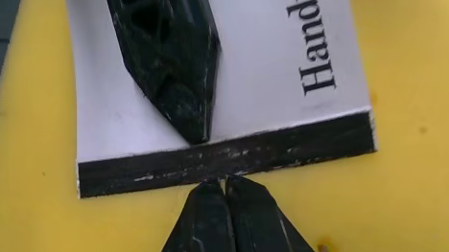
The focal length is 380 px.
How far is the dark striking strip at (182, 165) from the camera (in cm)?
10.2
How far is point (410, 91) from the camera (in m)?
0.093
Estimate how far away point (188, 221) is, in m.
0.078
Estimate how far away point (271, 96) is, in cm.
9.8
